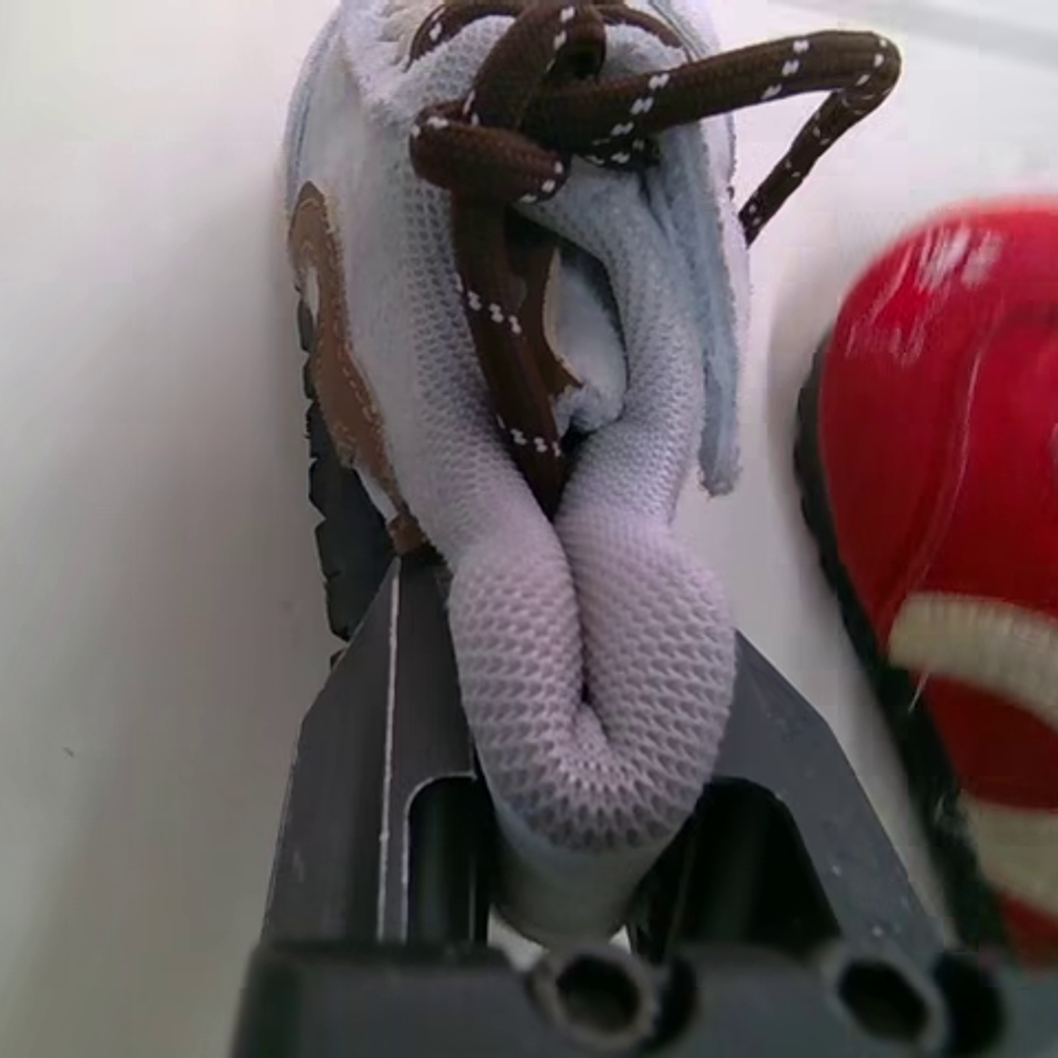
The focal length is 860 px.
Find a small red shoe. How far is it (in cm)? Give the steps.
Position in the image: (959, 397)
Edges: (958, 212), (958, 926)
Apparent size = 926 - 212 = 714 px
Actual size ≈ 11.4 cm
Distance from the camera = focal length · actual size / apparent size = 860 · 11.4 / 714 = 13.7 cm
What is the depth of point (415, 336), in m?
0.074
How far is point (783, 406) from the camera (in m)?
0.155
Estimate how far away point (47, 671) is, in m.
0.126
